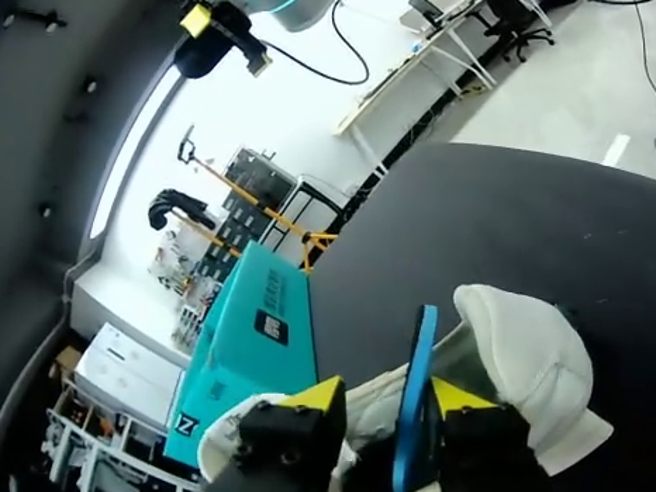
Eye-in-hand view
In this photo, of the thin blue insole at (413, 399) and point (514, 104), the more distant one is point (514, 104).
Measured from the camera, point (379, 114) is 290 centimetres away.
The estimated distance from point (548, 404) to the thin blue insole at (413, 399) is 5 centimetres.
In camera coordinates, point (548, 404) has a depth of 7 centimetres.
The distance between the lens and point (500, 139) is 171 centimetres.
